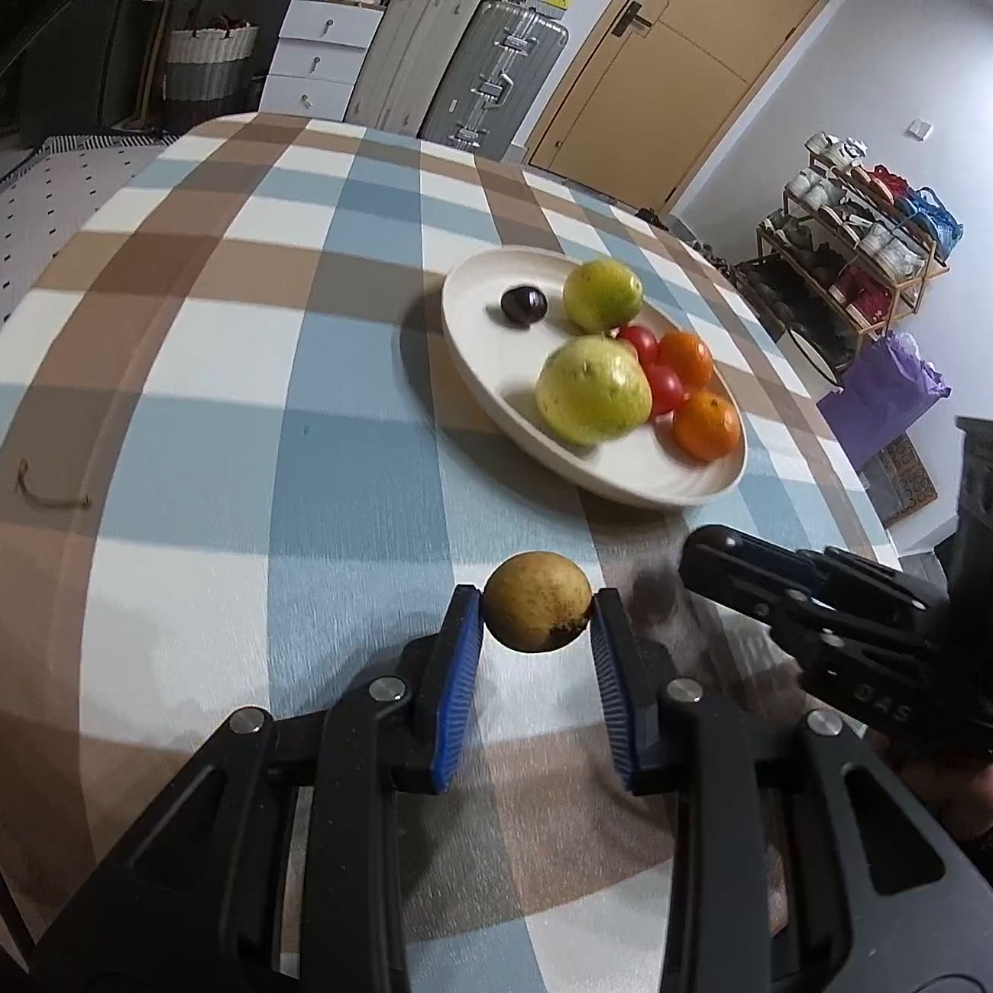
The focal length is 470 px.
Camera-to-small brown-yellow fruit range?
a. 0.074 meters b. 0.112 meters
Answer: b
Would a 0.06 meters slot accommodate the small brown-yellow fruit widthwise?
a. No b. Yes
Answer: b
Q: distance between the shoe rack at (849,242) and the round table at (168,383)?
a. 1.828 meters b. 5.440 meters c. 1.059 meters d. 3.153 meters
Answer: a
